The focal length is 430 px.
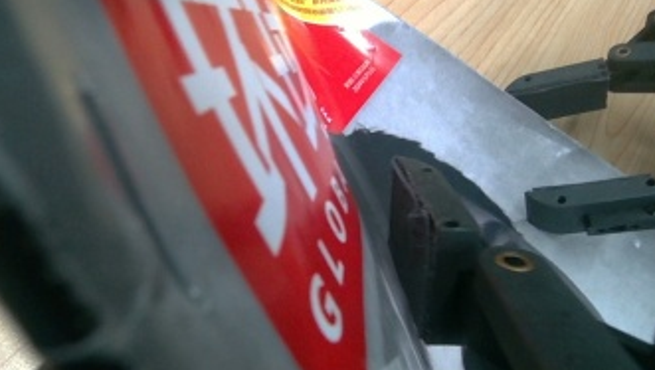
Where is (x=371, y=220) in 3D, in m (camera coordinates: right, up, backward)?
(0.015, -0.012, -0.150)

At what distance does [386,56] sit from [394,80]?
0.46 inches

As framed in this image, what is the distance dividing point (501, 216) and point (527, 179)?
22mm

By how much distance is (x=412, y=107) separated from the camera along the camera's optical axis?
0.595 feet

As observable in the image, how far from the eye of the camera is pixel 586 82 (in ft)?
0.58

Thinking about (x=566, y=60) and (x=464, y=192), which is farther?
(x=566, y=60)

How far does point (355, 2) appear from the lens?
7.50 inches

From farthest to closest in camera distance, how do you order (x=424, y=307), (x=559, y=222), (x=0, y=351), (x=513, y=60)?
(x=513, y=60) → (x=559, y=222) → (x=0, y=351) → (x=424, y=307)

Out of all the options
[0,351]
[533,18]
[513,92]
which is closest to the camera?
[0,351]

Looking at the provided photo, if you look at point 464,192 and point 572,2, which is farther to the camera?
point 572,2

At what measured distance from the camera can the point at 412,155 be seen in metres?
0.17

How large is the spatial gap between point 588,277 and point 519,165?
50 mm

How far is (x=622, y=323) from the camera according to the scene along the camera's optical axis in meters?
0.17

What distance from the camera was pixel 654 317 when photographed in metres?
0.17

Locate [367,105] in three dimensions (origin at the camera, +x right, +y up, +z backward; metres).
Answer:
(0.016, 0.033, -0.176)

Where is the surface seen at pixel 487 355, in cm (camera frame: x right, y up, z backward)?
(2.6, -2.7, -7.1)

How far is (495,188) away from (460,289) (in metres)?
0.11

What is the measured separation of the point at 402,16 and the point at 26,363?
0.20 meters

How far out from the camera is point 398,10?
216 millimetres

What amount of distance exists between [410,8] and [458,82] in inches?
2.20

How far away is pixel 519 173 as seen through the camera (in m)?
0.18

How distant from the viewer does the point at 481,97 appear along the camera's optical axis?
0.620ft

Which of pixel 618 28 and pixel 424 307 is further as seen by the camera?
pixel 618 28
